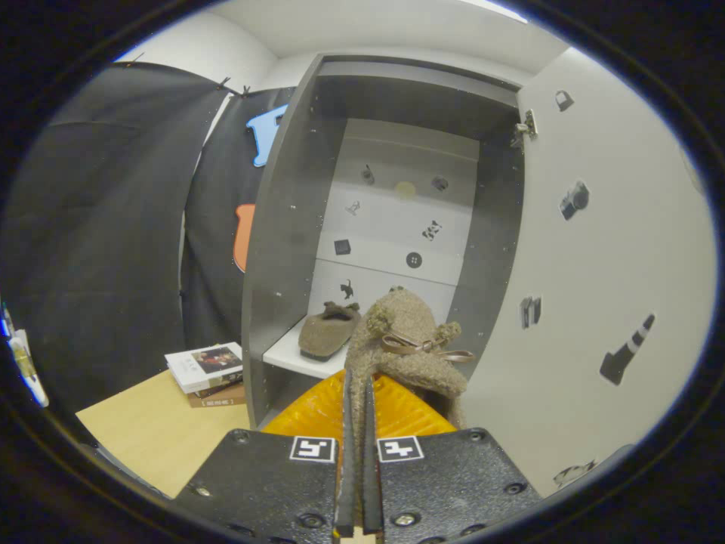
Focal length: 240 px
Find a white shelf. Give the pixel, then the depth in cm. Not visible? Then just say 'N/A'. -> <288, 351>, 39 centimetres
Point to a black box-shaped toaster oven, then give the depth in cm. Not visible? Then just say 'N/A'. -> N/A
